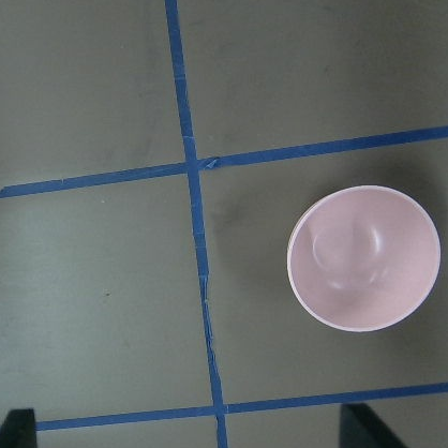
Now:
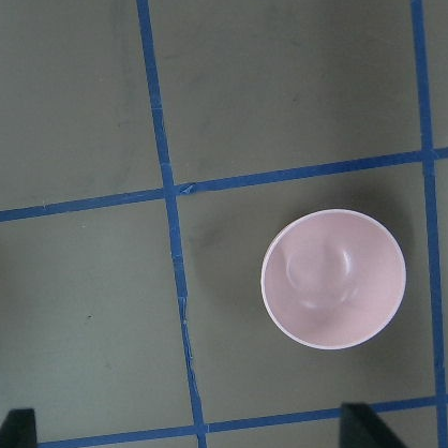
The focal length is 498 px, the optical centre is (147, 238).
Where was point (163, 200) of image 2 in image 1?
[185, 175]
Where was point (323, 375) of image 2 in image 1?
[347, 358]
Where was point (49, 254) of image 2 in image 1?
[67, 230]
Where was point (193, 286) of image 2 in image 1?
[215, 265]
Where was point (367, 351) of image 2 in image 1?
[394, 333]
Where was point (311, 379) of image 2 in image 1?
[335, 362]
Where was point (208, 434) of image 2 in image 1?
[227, 415]
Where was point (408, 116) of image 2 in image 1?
[447, 87]
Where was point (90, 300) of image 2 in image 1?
[109, 277]
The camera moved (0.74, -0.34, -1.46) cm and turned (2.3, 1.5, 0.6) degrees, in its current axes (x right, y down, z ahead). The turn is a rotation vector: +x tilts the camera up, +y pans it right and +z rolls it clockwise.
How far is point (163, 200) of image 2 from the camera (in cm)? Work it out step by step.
In image 1: (185, 175)
Lens distortion: small
Corrected for the turn = (185, 175) rotated by (-2.3, -1.5, -0.6) degrees = (171, 195)
Shift in x = 171 - 163 = 8 px, too small to triangulate
Depth by eye ≈ 45.7 cm
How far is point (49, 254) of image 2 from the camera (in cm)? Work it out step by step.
In image 1: (67, 230)
Lens distortion: small
Corrected for the turn = (67, 230) rotated by (-2.3, -1.5, -0.6) degrees = (54, 251)
Shift in x = 54 - 49 = 5 px, too small to triangulate
Depth by eye ≈ 46.8 cm
